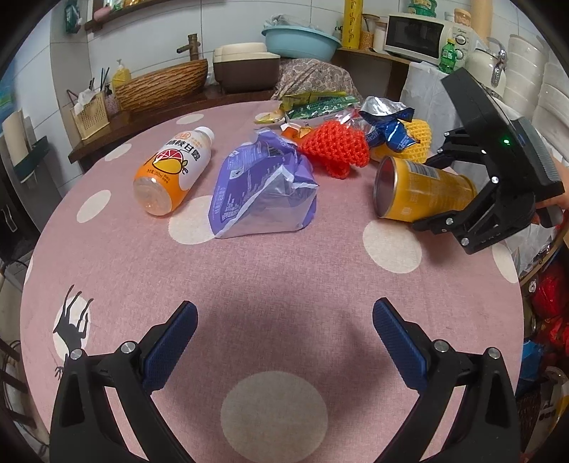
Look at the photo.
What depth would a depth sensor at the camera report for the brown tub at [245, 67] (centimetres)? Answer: 53.1 cm
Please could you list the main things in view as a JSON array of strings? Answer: ["pink dotted table", "orange and white can", "purple wrapper", "red foam net", "yellow foam net", "gold can", "black robot gripper", "woven basket", "blue basin", "microwave"]
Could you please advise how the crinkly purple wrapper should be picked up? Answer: Pinch it gently from above.
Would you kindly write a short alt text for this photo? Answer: A robot gripper's view of a pink dotted table with cans, wrappers and foam nets on it, and another gripper holding a can.
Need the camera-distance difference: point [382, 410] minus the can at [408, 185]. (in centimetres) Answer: -7.0 cm
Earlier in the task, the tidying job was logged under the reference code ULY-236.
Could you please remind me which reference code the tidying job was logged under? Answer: The tidying job was logged under the reference code ULY-236.
